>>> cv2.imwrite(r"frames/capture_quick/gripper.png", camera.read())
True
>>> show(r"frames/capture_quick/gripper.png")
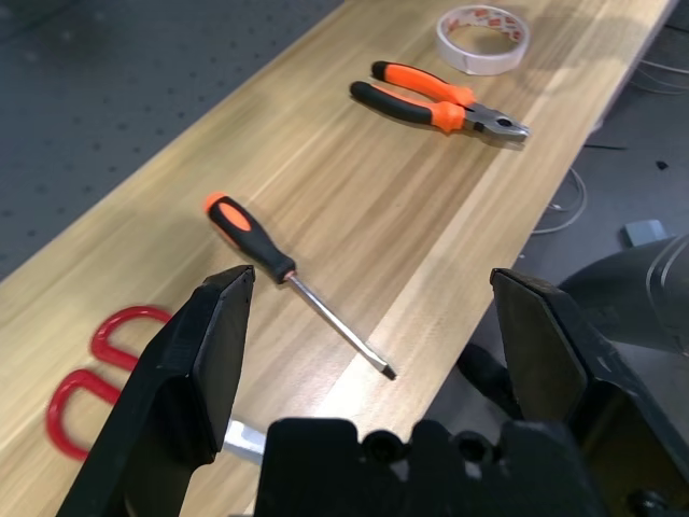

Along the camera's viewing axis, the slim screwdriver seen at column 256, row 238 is thirty centimetres out.
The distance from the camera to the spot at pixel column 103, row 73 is twenty-eight centimetres.
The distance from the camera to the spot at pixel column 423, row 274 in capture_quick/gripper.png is twenty-nine centimetres.
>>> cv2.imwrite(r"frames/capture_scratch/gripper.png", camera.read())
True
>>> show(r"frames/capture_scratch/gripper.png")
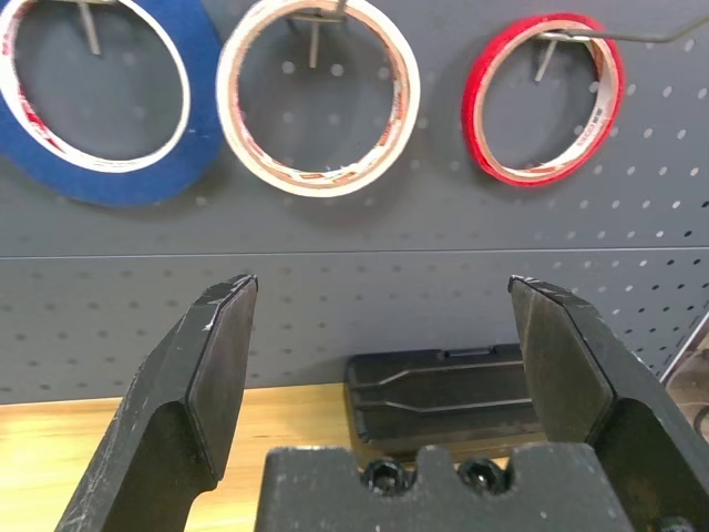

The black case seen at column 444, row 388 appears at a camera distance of thirty centimetres.
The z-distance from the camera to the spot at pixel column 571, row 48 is twenty-three centimetres.
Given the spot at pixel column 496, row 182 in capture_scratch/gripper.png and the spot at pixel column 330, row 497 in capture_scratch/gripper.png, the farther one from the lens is the spot at pixel column 496, row 182 in capture_scratch/gripper.png.
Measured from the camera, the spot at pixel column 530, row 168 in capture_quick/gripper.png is thirty-three centimetres away.
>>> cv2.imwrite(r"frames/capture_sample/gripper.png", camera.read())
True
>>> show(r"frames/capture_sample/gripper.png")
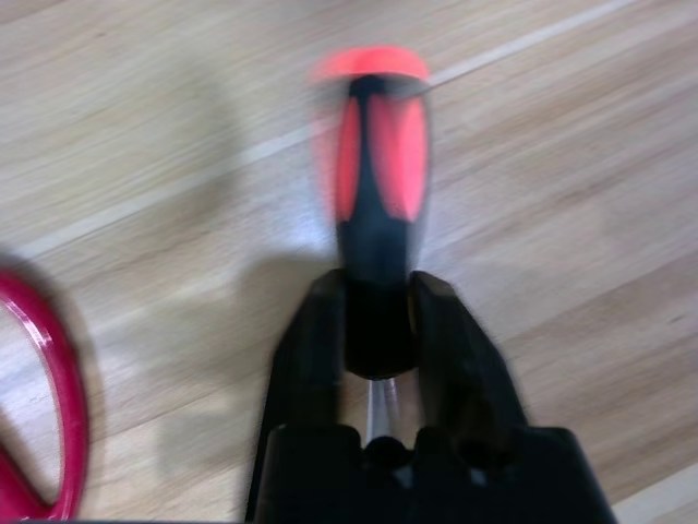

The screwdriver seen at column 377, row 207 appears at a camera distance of eleven centimetres.
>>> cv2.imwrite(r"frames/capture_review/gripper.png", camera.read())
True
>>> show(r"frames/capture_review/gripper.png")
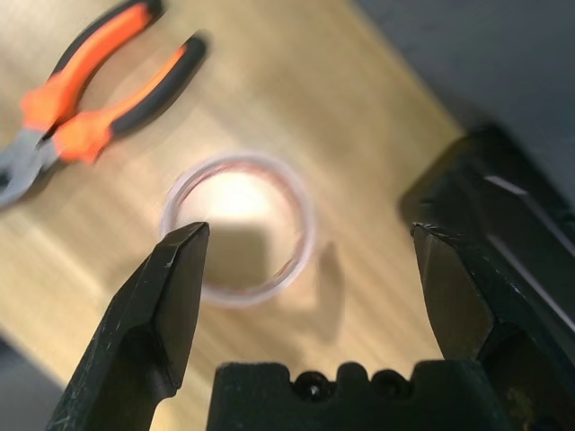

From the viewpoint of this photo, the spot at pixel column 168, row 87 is twenty centimetres away.
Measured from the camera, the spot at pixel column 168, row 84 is twenty centimetres away.
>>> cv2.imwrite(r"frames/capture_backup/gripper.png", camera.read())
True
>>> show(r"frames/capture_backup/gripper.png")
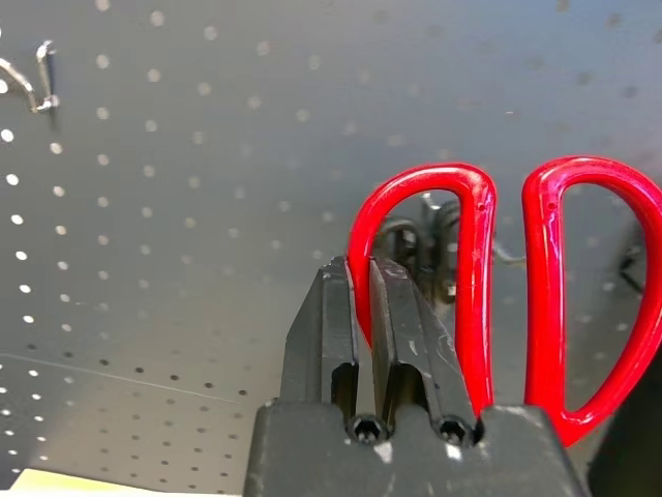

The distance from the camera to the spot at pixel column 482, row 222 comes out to eleven centimetres.
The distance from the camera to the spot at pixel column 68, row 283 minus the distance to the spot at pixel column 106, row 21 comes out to six centimetres.
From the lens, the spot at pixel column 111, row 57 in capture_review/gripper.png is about twenty-one centimetres away.
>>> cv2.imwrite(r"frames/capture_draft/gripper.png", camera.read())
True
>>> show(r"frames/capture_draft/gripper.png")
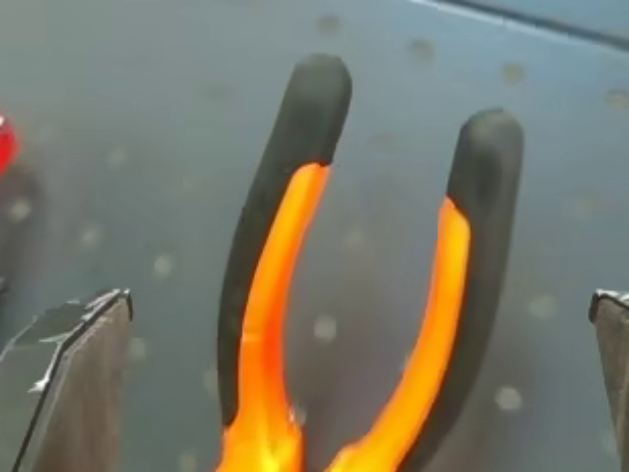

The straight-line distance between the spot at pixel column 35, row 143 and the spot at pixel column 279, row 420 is twelve centimetres.
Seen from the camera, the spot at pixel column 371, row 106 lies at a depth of twenty-one centimetres.
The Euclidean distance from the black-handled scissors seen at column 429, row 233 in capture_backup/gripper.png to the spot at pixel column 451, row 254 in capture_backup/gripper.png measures two centimetres.
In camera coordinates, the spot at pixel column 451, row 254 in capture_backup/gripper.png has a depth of twenty centimetres.
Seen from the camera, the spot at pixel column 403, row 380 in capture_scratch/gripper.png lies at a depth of thirty-one centimetres.
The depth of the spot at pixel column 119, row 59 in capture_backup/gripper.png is nineteen centimetres.
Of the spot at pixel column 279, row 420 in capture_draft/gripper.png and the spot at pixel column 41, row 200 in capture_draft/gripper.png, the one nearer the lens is the spot at pixel column 279, row 420 in capture_draft/gripper.png.
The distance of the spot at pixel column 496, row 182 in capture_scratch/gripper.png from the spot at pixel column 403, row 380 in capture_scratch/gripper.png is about fifteen centimetres.
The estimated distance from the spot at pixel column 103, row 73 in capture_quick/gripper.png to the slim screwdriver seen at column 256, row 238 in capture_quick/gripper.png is fifteen centimetres.
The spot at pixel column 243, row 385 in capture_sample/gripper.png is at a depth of twelve centimetres.
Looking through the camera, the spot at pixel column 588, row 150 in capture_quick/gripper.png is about one hundred fourteen centimetres away.
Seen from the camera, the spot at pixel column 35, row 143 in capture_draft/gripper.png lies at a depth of twenty-three centimetres.
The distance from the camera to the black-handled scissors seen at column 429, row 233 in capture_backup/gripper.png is twenty-one centimetres.
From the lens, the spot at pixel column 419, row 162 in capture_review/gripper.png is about twenty-four centimetres away.
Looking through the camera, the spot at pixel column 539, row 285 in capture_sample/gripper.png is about twelve centimetres away.
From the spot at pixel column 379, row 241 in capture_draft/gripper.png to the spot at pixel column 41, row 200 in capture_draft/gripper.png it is ten centimetres.
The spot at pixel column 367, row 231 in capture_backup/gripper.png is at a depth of twelve centimetres.
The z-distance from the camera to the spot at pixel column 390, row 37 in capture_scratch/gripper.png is nineteen centimetres.
